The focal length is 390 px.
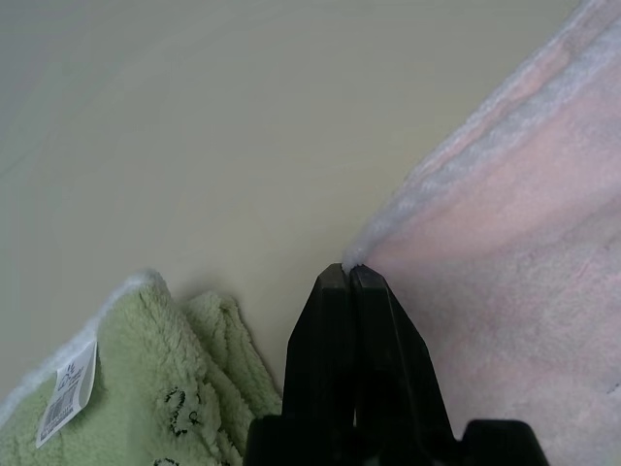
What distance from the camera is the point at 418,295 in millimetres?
138

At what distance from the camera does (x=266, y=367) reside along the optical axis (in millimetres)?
176

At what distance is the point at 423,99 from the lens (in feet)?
0.67

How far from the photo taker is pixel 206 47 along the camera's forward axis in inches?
11.22

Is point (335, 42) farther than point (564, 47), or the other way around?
point (335, 42)

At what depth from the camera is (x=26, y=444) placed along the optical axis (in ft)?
0.46

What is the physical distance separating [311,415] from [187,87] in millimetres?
264

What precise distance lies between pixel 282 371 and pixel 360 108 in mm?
146

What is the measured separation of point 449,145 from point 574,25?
87 mm

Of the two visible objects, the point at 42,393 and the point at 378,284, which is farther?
the point at 42,393

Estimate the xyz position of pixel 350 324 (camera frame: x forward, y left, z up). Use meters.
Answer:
(0.084, -0.009, -0.019)

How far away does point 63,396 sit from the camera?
138 millimetres

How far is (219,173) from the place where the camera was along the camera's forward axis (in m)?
0.23

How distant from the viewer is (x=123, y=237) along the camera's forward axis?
234 millimetres

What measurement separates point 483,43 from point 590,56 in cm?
7.3

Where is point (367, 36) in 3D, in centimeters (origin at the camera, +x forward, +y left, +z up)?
(23.7, -3.6, 12.6)
